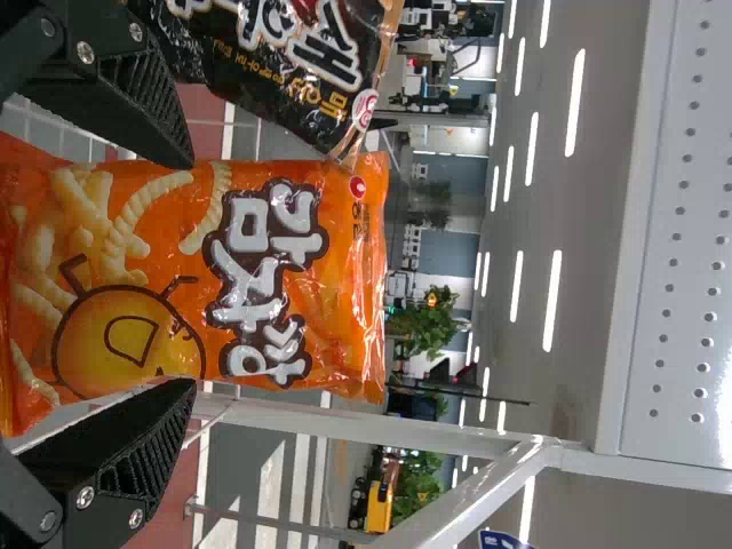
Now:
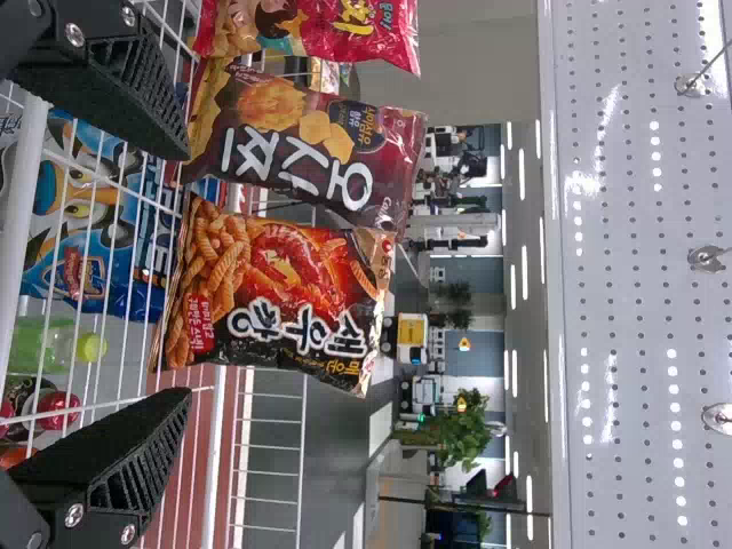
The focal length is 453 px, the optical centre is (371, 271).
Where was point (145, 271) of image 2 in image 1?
out of view
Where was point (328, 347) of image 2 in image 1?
[295, 49]
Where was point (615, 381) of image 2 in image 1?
out of view
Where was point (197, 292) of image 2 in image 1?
out of view
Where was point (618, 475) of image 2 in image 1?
[711, 285]
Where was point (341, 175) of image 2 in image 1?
out of view
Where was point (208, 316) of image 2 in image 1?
out of view
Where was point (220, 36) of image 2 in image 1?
out of view
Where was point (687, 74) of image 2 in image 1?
out of view
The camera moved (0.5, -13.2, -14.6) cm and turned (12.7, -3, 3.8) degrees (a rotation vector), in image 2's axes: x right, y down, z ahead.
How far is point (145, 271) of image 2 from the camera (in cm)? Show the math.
Match in image 1: out of view, so can't triangulate
Estimated depth ≈ 44.1 cm
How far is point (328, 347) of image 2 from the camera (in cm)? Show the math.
Match in image 1: (295, 49)
Lens distortion: small
With the camera's turn undone = (295, 49) rotated by (-12.7, 3, -3.8) degrees = (314, 168)
Parallax in y = 168 − 347 = -179 px
Pixels from centre = 168 − 271 = -103 px
Depth = (focal length × move down − pixels from centre × move ahead) / parallax = (453 × (-13.2) − (-103) × (-14.6)) / (-179) = (-5979.6 − 1503.8) / (-179) = -7483.4 / (-179) = 41.8 cm
